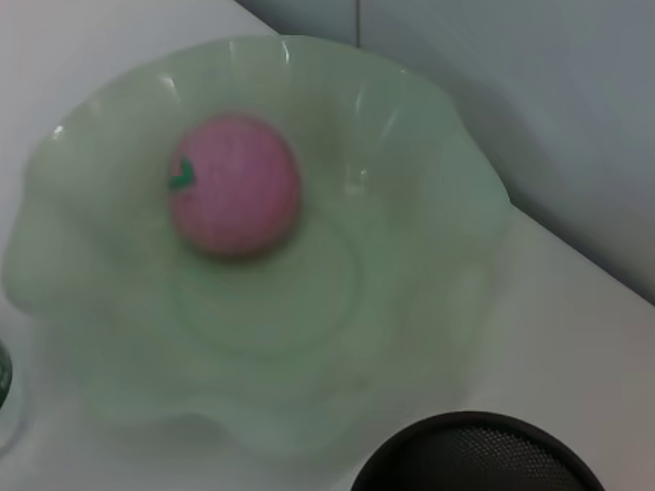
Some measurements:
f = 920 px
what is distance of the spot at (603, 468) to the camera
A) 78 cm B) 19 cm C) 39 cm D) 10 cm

C

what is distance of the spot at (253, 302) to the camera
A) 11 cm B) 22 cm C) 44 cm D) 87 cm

C

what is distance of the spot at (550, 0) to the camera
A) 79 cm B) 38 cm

B

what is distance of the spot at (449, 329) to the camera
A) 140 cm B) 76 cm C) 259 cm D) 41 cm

D

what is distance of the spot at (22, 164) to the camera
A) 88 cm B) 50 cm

B

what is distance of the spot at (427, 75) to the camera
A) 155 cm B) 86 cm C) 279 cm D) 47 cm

D

